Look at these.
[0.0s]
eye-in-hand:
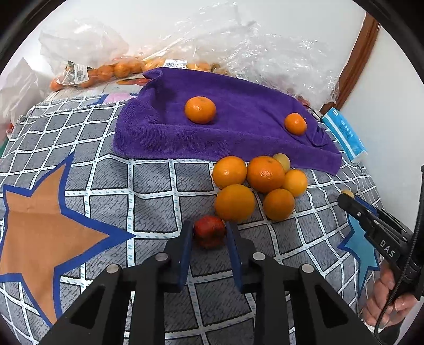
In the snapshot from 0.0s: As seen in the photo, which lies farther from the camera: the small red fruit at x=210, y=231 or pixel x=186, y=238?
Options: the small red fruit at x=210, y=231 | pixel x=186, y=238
the small red fruit at x=210, y=231
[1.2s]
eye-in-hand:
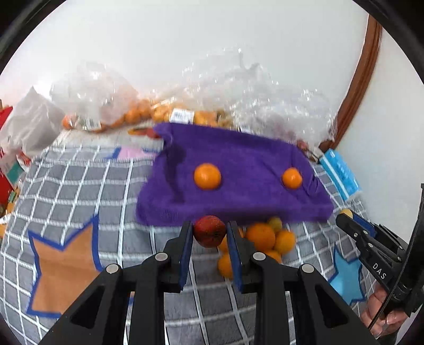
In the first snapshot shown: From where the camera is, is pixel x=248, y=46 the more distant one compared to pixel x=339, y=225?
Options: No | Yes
Yes
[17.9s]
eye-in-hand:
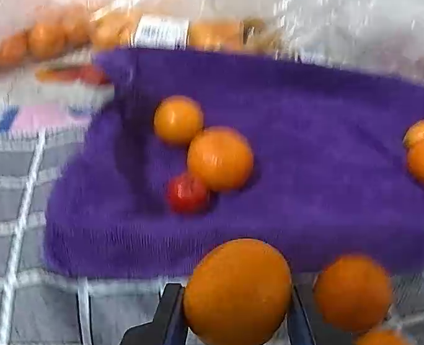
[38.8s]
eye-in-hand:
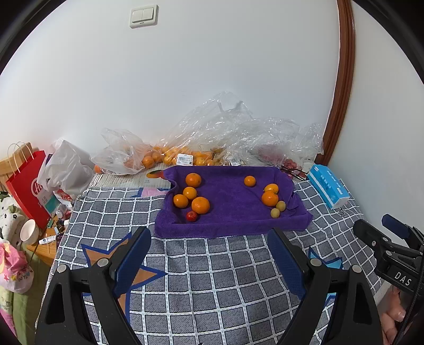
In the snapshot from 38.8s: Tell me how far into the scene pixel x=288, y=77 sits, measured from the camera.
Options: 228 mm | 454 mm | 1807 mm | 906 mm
454 mm
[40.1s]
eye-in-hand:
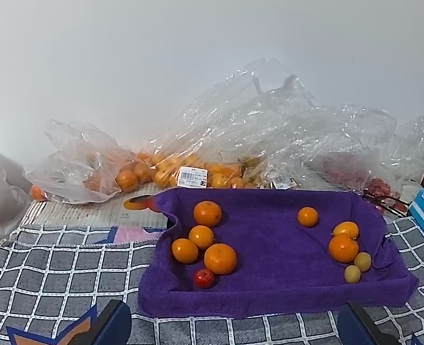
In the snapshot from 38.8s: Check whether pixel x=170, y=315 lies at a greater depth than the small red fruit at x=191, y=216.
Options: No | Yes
No
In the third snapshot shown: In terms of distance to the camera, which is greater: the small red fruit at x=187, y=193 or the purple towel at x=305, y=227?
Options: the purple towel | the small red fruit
the small red fruit
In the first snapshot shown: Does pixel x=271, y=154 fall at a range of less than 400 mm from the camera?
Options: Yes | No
Yes
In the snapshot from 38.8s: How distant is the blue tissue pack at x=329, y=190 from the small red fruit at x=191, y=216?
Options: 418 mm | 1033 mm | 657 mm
418 mm
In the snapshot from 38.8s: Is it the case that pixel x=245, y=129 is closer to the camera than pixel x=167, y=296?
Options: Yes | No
No
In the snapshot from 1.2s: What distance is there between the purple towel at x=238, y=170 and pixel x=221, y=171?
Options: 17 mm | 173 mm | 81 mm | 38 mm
38 mm
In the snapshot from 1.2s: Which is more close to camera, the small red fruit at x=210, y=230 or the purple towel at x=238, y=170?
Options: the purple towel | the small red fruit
the small red fruit
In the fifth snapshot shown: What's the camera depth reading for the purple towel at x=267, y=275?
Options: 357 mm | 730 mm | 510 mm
357 mm
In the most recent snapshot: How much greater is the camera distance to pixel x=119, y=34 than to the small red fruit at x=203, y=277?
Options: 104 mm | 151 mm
151 mm
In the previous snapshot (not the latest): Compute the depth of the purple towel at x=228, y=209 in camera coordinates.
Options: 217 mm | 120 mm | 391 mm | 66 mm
391 mm
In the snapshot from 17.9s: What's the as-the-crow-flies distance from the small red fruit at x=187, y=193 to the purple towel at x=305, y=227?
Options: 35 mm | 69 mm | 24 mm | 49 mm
69 mm
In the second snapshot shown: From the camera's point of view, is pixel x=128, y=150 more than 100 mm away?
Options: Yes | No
Yes
